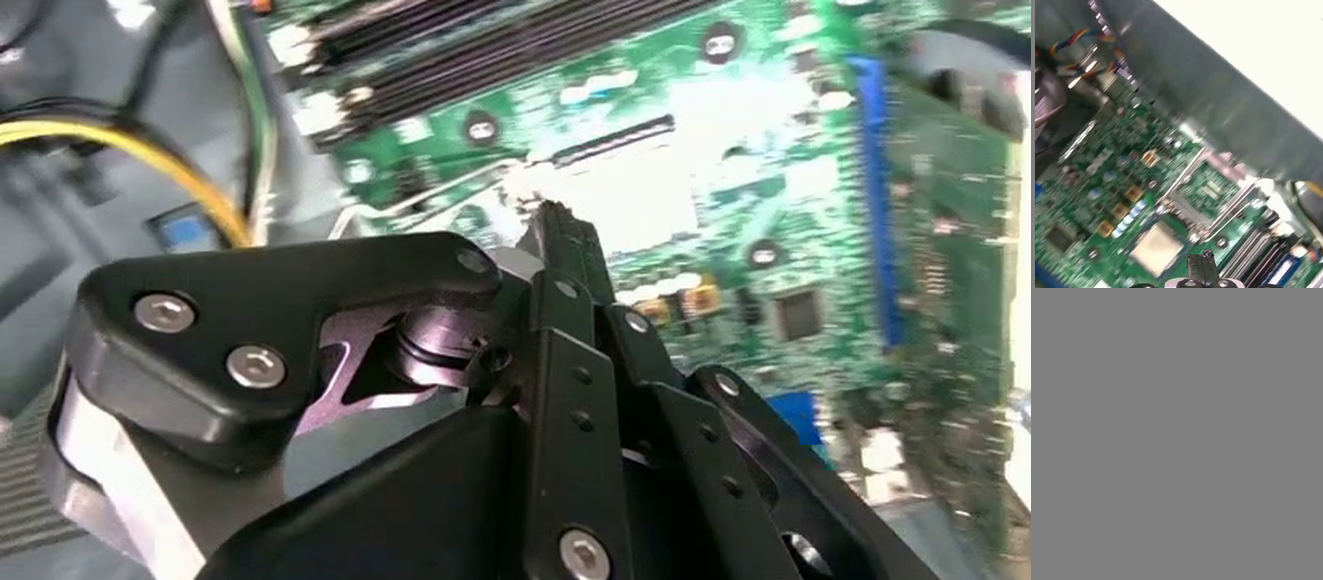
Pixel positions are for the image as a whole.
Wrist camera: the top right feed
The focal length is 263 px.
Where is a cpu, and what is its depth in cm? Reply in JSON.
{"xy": [1156, 247], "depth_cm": 21.2}
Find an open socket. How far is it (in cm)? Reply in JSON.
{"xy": [1206, 192], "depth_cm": 22.1}
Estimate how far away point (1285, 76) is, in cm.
8.2
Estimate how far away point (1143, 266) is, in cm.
21.3
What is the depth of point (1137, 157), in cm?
22.0
